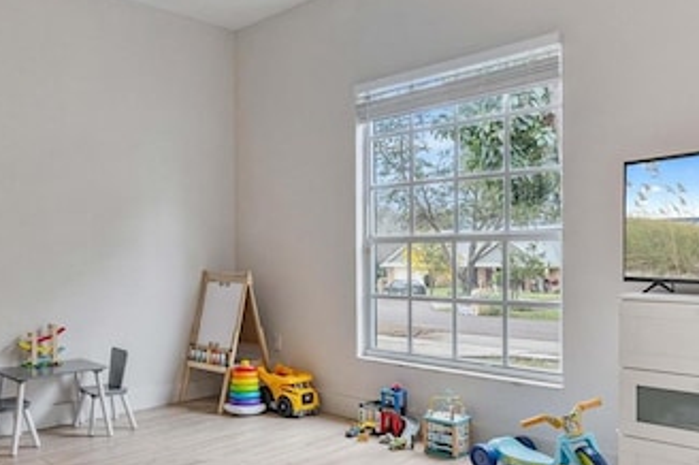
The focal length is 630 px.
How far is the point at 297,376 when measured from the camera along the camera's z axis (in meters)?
4.56

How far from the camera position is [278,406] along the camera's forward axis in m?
4.47

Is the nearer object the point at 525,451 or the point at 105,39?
the point at 525,451

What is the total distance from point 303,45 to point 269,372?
8.12 ft

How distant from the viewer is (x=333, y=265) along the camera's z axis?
182 inches

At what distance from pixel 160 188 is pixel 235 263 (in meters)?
0.97

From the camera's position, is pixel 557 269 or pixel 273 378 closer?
pixel 557 269

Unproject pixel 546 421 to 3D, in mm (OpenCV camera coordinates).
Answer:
(977, 981, 3479)

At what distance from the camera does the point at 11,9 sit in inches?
148

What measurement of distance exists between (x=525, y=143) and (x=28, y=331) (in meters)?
3.27

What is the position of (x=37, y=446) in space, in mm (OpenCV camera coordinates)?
(-1865, 1287, 3435)

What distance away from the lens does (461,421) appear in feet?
12.2

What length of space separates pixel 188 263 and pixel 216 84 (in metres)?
1.50

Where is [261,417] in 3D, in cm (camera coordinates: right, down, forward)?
(-64, 132, 440)

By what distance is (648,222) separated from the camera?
3.26 metres

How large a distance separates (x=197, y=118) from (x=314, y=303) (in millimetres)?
1747

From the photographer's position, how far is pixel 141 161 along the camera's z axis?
4.51m

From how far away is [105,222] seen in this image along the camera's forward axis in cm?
426

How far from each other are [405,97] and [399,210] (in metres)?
0.75

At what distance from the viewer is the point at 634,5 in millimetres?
3476
